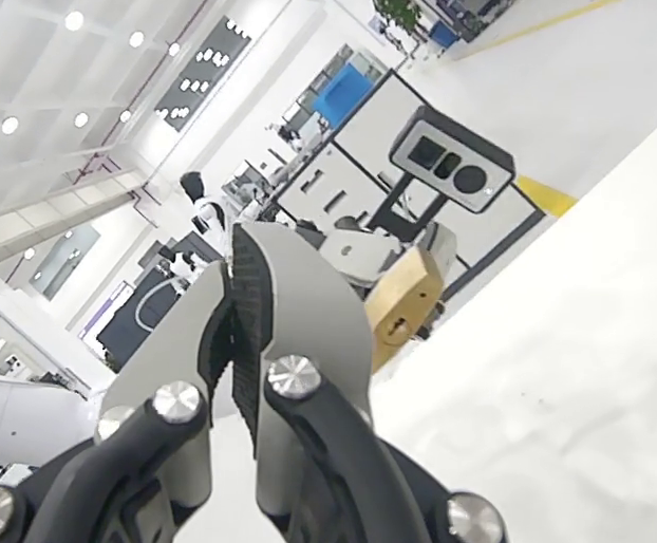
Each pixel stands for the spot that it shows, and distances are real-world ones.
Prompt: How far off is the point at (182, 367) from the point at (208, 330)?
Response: Approximately 1.3cm.

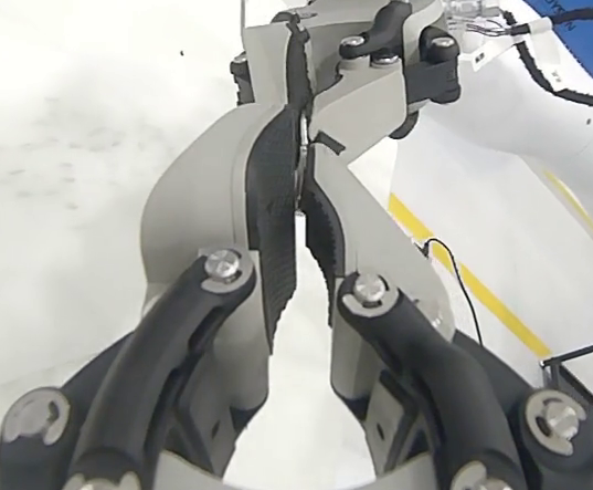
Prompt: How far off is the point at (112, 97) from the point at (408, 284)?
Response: Approximately 32.3cm.

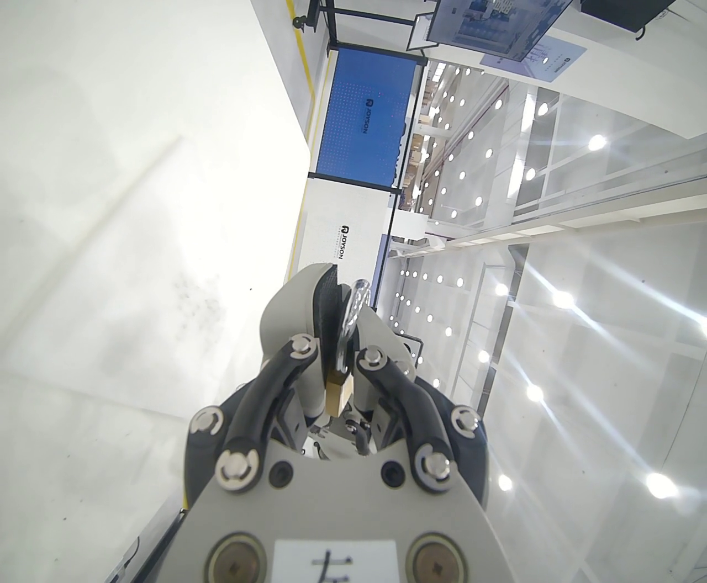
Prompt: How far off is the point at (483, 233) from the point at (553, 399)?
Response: Approximately 373.8cm.

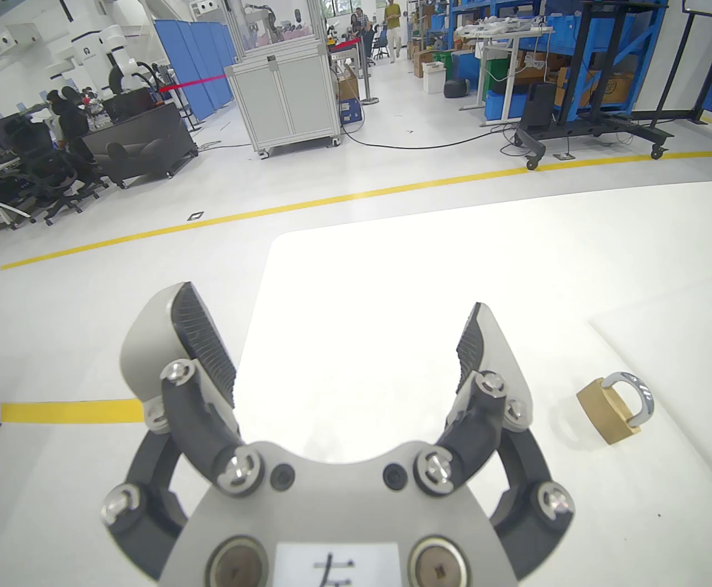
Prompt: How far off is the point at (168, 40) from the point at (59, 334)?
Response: Approximately 614.5cm.

